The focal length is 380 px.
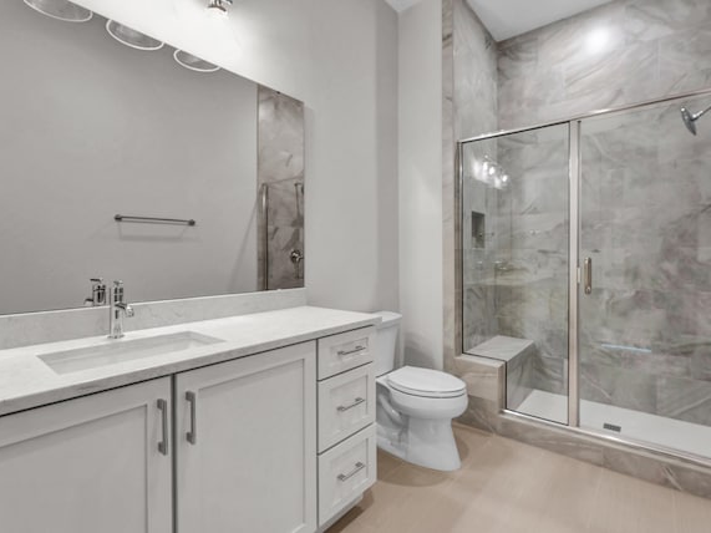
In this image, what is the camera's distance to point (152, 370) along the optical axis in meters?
0.95

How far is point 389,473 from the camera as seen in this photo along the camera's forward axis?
1.96 m

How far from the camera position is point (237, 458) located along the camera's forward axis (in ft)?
3.76

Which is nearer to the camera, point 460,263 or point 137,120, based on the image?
point 137,120

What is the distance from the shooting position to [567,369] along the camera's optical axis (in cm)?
235

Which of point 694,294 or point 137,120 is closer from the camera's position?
point 137,120

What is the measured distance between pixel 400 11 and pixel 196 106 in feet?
6.31

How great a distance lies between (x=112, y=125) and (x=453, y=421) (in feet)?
8.06

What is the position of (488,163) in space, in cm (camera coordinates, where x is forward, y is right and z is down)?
(276, 100, -77)

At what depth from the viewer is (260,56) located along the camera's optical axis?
189cm

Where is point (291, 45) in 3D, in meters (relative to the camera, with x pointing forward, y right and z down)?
(2.04, -0.34, -1.18)

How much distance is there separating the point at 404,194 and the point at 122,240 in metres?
1.88

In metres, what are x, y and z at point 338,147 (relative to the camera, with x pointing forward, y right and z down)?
(2.32, -0.10, -0.73)

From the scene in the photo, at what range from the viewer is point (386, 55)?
2687mm

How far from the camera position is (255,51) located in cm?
187

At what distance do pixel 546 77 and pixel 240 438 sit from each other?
3350 millimetres

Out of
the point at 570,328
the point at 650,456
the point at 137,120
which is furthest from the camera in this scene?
the point at 570,328

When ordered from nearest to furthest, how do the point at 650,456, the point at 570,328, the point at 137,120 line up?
1. the point at 137,120
2. the point at 650,456
3. the point at 570,328

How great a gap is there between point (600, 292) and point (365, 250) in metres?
1.68

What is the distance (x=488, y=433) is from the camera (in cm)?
236

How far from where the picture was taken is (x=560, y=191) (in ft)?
8.03

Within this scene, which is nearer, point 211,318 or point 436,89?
point 211,318

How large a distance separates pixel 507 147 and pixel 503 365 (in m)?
1.54
